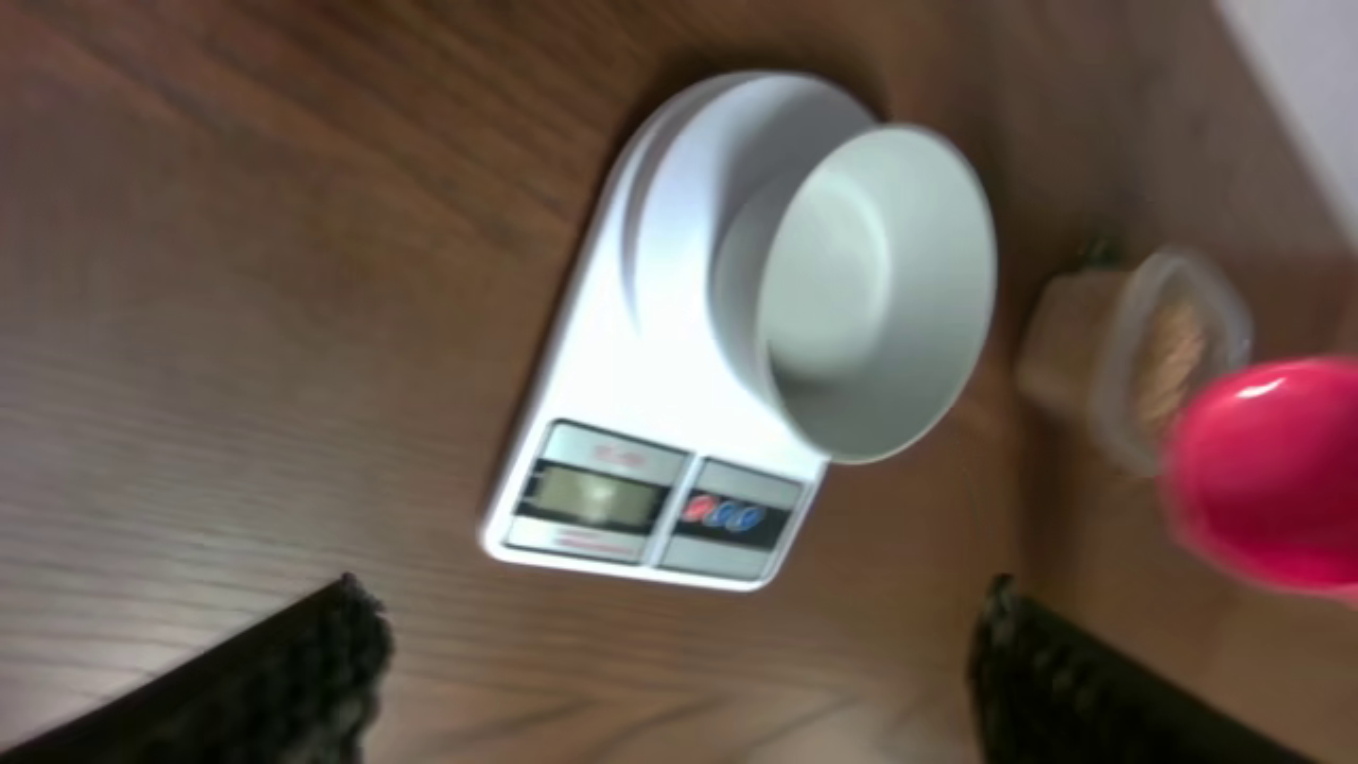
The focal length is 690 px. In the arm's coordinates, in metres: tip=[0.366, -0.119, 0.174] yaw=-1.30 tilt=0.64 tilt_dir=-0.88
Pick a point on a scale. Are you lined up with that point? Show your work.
Scale: pixel (663, 476)
Spot straight below the gripper: (390, 385)
Offset right in the picture ≈ 0.101 m
Offset up in the picture ≈ -0.047 m
Picture right, in the arm's axes = (cos(yaw), sin(yaw)) = (cos(-1.30), sin(-1.30)) = (0.267, -0.964)
Picture up, in the arm's axes = (-sin(yaw), cos(yaw)) = (0.964, 0.267)
Move = offset right × picture right + offset up × picture up = 0.101 × (0.267, -0.964) + (-0.047) × (0.964, 0.267) = (-0.018, -0.110) m
Target = tip + move = (0.366, -0.119) + (-0.018, -0.110) = (0.348, -0.229) m
Distance to move = √((-0.018)² + (-0.110)²) = 0.111 m
Lined up (within 0.02 m)? 0.111 ≥ 0.02, so no
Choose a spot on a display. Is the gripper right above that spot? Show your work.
Display: pixel (601, 499)
Spot straight below the gripper: (390, 385)
Offset right in the picture ≈ 0.073 m
Offset up in the picture ≈ -0.052 m
Picture right, in the arm's axes = (cos(yaw), sin(yaw)) = (cos(-1.30), sin(-1.30)) = (0.267, -0.964)
Picture up, in the arm's axes = (-sin(yaw), cos(yaw)) = (0.964, 0.267)
Move = offset right × picture right + offset up × picture up = 0.073 × (0.267, -0.964) + (-0.052) × (0.964, 0.267) = (-0.031, -0.084) m
Target = tip + move = (0.366, -0.119) + (-0.031, -0.084) = (0.335, -0.203) m
Distance to move = √((-0.031)² + (-0.084)²) = 0.090 m
Lined up (within 0.02 m)? 0.090 ≥ 0.02, so no
